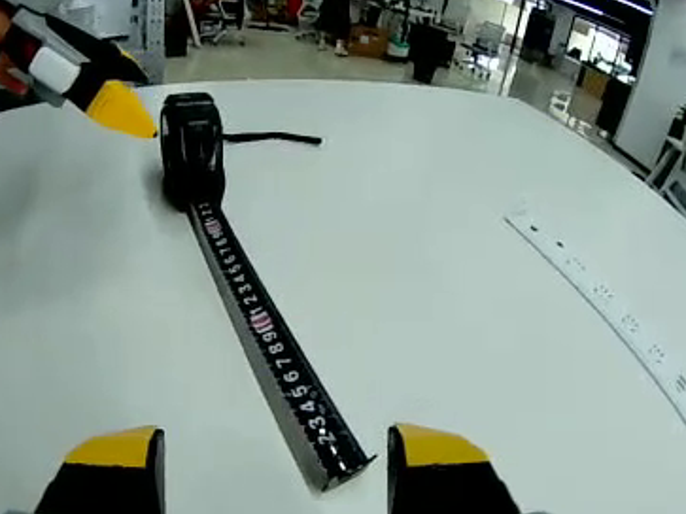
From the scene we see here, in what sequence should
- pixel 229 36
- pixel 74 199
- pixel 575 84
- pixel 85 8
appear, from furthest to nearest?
pixel 575 84 > pixel 229 36 > pixel 85 8 > pixel 74 199

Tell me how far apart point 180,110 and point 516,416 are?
321 mm

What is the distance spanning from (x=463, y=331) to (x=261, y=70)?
3.468 m

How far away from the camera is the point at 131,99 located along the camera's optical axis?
0.214 m

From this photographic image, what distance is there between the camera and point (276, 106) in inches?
20.78

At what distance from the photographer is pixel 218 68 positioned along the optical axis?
10.178 ft

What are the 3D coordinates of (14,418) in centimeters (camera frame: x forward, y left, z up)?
(14.2, 16.5, -8.8)

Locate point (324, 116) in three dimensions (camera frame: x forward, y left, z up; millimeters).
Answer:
(527, 22, 194)

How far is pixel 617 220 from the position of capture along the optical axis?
49.0cm

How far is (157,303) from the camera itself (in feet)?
0.750

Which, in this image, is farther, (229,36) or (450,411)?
(229,36)

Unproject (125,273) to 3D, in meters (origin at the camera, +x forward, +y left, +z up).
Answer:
(0.240, 0.145, -0.012)

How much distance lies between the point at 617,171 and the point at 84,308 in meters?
0.922

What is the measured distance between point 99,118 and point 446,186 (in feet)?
1.149

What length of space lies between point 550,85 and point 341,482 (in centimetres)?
601.3

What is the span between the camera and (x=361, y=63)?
13.530ft

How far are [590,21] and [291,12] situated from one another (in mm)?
4491

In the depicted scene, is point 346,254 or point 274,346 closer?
point 274,346

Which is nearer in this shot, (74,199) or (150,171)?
(74,199)

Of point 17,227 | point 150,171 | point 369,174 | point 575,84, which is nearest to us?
point 17,227

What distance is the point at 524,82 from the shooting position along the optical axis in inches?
182.53

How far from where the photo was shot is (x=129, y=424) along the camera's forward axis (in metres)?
0.166

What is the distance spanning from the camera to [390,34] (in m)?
4.408
